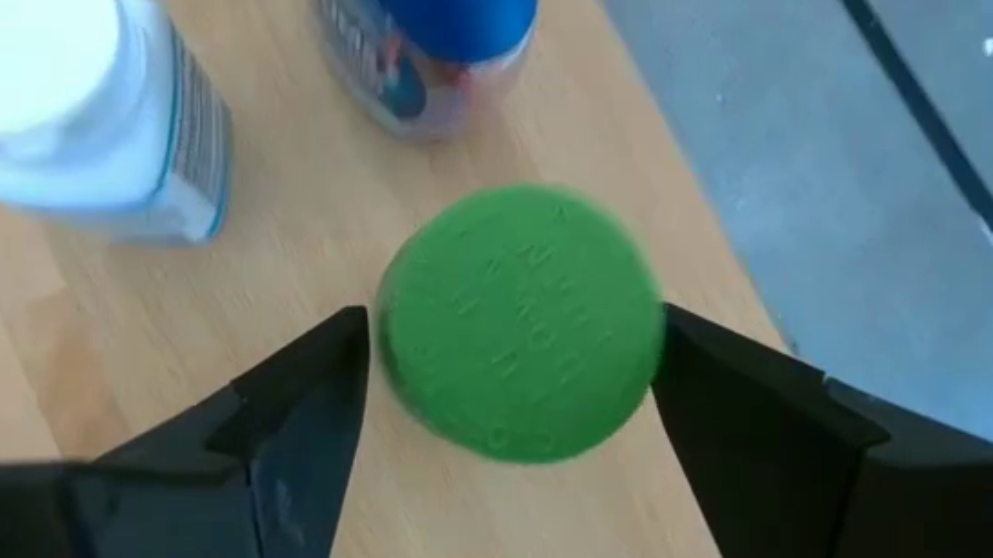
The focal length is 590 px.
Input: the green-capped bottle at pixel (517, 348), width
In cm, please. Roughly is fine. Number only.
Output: 4
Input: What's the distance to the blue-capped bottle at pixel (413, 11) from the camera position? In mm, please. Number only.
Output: 121
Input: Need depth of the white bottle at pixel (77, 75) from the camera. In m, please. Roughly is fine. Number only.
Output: 0.10
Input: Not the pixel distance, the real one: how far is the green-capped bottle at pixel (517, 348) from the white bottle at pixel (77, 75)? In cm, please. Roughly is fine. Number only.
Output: 9
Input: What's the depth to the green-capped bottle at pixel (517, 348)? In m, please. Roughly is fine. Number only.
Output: 0.09
